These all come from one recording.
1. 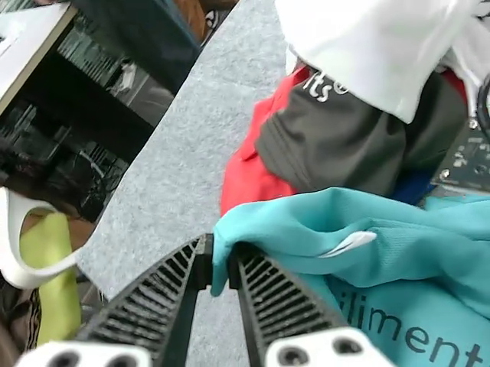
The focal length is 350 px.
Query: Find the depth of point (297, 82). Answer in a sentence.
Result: It's roughly 10.7 inches from the lens.
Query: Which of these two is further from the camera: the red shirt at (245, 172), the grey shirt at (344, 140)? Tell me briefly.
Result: The red shirt, by depth.
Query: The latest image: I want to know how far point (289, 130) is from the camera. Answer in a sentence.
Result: It's 10.2 inches away.
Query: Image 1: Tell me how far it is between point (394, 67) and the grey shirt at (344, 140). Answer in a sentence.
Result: It's about 2.1 inches.
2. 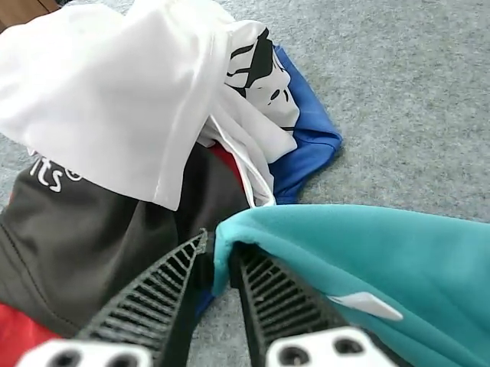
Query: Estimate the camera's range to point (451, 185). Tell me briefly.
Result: Depth: 8.5 inches.
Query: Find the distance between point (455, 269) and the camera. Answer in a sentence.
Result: It's 5.5 inches away.
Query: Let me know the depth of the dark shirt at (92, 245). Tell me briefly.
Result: 6.6 inches.
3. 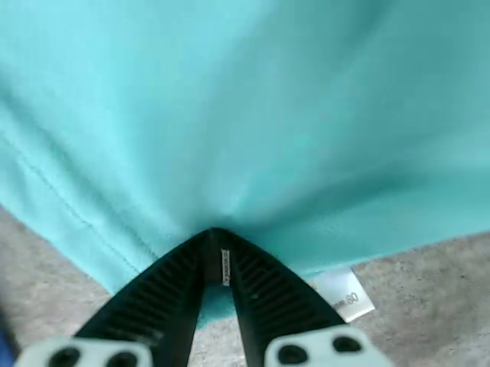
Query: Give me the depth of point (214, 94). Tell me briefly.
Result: Depth: 3.5 inches.
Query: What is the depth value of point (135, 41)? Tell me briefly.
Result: Approximately 3.1 inches.
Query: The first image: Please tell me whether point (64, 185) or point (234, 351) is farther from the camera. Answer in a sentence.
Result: Point (64, 185) is the farther one.
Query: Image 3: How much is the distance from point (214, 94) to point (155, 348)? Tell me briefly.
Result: Straight line: 2.4 inches.
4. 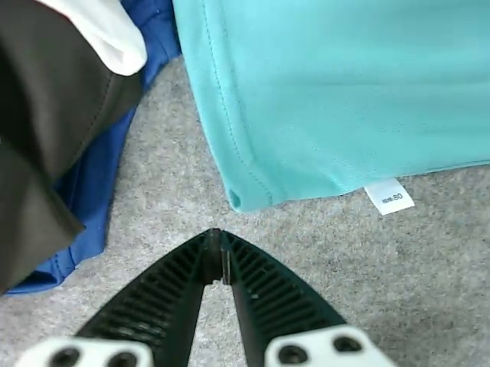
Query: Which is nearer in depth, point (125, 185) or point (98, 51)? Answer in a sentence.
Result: The nearer one is point (98, 51).
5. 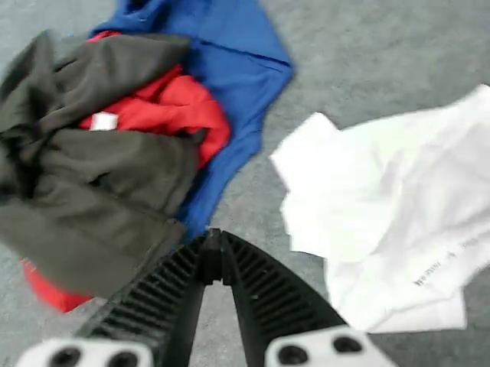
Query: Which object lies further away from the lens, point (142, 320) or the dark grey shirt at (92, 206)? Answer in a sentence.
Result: The more distant is the dark grey shirt at (92, 206).
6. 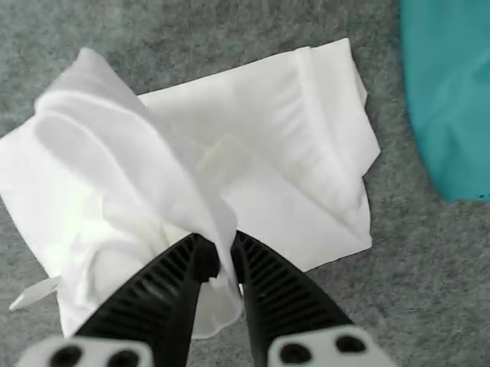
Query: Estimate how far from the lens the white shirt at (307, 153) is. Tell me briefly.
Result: Approximately 7.4 inches.
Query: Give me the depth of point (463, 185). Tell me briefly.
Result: 7.0 inches, roughly.
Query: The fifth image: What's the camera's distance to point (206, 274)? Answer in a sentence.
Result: The depth is 4.6 inches.
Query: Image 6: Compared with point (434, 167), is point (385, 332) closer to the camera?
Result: No
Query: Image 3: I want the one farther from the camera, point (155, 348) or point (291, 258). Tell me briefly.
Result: Point (291, 258).
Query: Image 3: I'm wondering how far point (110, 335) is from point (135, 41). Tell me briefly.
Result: ~2.7 inches
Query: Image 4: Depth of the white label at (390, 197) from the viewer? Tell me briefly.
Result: Around 6.8 inches.
